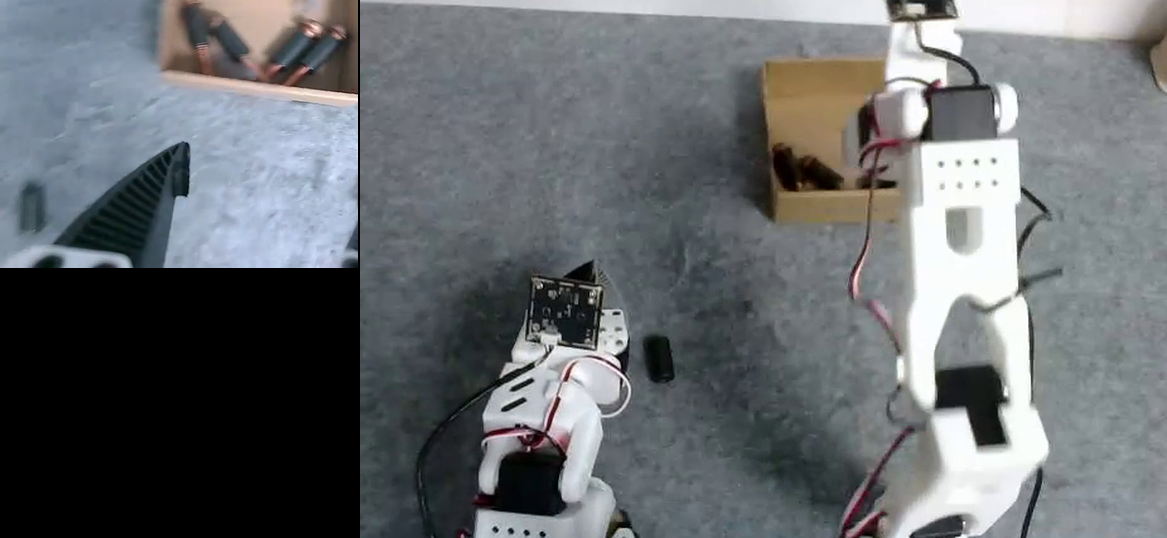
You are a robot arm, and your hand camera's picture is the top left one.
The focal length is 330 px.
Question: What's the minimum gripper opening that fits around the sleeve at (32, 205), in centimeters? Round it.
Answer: ~2 centimeters

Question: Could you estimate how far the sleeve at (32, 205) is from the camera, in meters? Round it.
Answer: ~0.29 meters

